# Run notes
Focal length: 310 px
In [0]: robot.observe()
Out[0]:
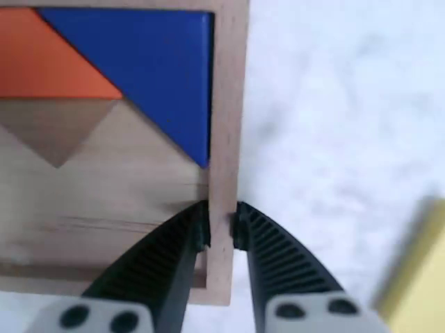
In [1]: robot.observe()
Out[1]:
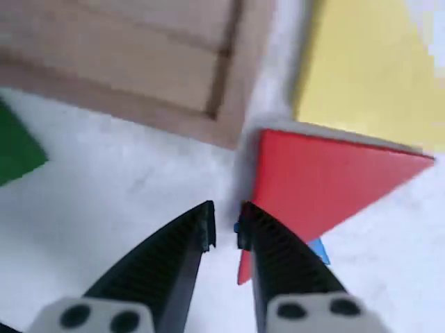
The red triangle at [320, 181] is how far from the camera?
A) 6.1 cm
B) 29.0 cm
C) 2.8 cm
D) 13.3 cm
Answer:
D
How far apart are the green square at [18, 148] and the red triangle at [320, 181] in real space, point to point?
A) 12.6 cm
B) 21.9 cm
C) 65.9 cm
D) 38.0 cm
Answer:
A
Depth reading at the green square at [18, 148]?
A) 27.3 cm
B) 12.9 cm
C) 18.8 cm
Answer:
B
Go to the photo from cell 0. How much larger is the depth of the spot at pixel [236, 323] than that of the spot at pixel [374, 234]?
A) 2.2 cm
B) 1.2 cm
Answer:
A
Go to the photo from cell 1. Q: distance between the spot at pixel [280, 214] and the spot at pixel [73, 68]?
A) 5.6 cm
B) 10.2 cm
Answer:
B
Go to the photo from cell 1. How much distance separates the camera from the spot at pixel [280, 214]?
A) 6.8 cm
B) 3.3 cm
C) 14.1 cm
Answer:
C
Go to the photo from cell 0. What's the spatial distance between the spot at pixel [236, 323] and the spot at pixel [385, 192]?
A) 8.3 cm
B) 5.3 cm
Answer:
A
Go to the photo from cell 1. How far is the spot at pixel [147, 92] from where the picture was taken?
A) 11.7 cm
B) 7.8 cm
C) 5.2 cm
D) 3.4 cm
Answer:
A
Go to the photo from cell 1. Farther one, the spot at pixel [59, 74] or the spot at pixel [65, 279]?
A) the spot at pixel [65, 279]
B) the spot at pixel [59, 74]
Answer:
A
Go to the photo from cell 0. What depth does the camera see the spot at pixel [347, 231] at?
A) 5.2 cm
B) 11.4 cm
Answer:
B
